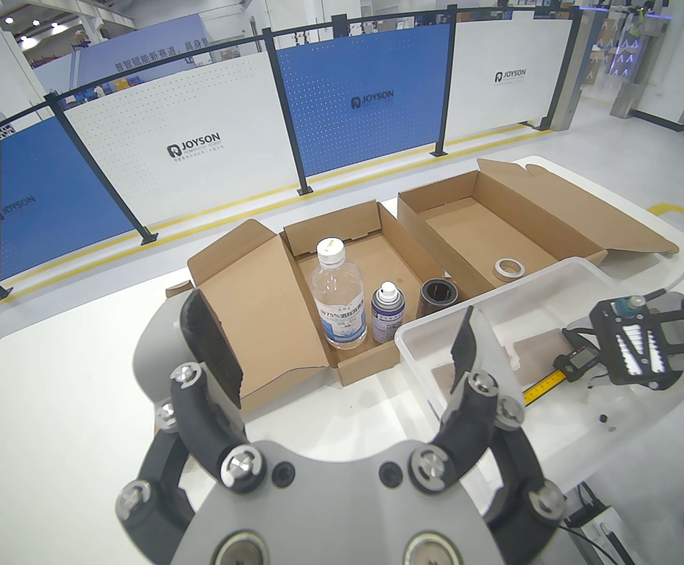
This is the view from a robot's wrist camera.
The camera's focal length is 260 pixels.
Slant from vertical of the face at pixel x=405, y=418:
90 degrees
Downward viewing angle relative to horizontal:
47 degrees
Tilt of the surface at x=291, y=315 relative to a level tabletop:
12 degrees
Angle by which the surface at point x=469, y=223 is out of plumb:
90 degrees
